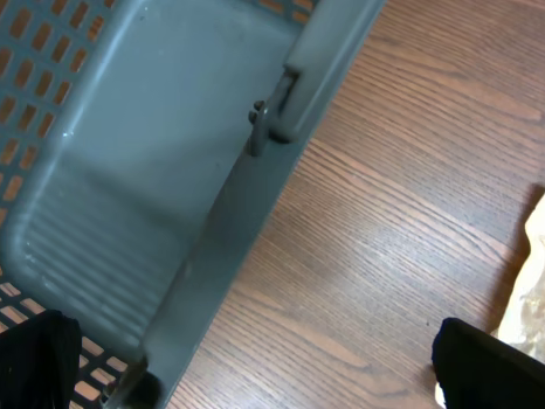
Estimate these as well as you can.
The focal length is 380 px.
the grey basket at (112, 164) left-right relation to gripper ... left
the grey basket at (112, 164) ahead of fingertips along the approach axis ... 30 centimeters
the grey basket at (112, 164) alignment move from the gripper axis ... 14 centimeters left, then 7 centimeters down
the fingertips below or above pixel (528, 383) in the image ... above
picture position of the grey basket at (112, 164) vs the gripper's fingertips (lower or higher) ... higher
